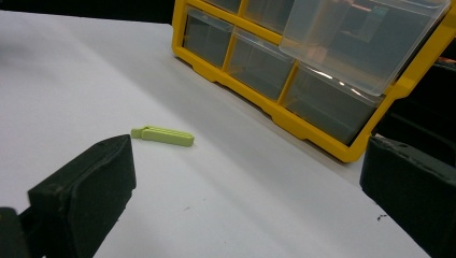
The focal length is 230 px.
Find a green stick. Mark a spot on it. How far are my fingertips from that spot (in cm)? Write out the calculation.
Where the fingertips would meet: pixel (246, 142), depth ≈ 11.2 cm
Green stick: pixel (162, 135), depth ≈ 25.4 cm
Forward = object depth - fingertip depth = 25.4 - 11.2 = 14.2 cm
Right of the fingertips ≈ -7.9 cm
Down from the fingertips ≈ 0.1 cm
Straight-line distance = √(forward² + right² + down²) = √(14.2² + (-7.9)² + 0.1²) = 16.2 cm
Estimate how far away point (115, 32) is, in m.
0.502
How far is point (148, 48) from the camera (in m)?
0.477
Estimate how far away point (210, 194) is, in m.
0.219
